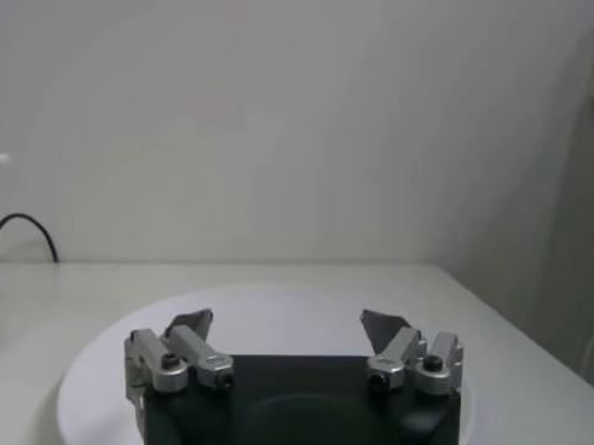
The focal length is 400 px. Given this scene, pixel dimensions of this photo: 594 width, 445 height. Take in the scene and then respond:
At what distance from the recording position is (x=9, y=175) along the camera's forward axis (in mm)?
606

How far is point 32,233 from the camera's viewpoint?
0.626 metres

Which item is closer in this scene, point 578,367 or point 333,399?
point 333,399

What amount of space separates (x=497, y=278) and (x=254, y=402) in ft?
2.157

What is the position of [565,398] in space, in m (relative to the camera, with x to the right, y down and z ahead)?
(0.214, 0.141, 0.330)

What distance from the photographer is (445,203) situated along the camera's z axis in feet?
2.149

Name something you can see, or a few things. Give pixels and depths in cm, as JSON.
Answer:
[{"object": "plate", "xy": [277, 308], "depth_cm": 46.7}]

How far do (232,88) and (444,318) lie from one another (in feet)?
1.419

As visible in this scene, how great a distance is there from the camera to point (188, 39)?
580mm

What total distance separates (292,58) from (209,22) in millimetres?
132

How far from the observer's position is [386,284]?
0.571 m

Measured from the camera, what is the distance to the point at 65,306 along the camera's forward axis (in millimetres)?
474

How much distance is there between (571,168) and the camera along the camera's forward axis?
0.655m

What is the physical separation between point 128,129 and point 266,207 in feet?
0.815

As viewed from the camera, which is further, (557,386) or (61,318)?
(61,318)

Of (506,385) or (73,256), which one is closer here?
(506,385)

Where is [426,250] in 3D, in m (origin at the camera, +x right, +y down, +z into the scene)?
(0.213, 0.047, 0.671)

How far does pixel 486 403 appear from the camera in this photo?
0.320 meters
